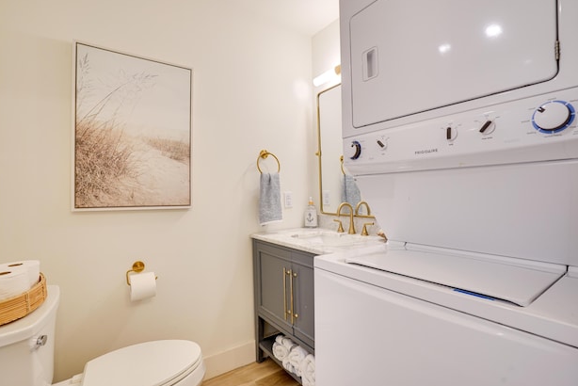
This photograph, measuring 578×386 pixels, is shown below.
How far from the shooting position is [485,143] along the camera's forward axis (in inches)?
32.5

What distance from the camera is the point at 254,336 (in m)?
2.07

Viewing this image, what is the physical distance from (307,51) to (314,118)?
1.88ft

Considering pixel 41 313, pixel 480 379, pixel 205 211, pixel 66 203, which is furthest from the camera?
pixel 205 211

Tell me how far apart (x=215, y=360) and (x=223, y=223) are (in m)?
0.90

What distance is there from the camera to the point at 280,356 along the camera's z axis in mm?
1807

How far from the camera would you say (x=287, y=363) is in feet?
5.68

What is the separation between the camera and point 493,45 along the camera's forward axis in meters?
0.81

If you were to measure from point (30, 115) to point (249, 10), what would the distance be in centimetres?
153

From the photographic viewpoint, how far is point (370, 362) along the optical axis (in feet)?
3.03

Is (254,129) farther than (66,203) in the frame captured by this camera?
Yes

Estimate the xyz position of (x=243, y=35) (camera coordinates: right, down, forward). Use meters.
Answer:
(-0.33, -1.14, 2.07)

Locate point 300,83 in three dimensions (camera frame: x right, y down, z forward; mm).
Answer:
(99, -906, 2345)

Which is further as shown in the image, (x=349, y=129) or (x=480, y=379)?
(x=349, y=129)

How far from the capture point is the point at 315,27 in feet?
7.51

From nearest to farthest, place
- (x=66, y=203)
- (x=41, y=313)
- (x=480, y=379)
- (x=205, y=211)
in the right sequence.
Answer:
(x=480, y=379) → (x=41, y=313) → (x=66, y=203) → (x=205, y=211)

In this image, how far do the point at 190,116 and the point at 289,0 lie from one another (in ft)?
3.52

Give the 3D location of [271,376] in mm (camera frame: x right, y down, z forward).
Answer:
(-116, 1225, 1889)

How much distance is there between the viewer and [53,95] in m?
1.44

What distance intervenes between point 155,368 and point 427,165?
4.55 ft

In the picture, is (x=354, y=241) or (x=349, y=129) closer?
(x=349, y=129)

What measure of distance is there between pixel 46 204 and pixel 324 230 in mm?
1693

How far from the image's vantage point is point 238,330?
2.01m
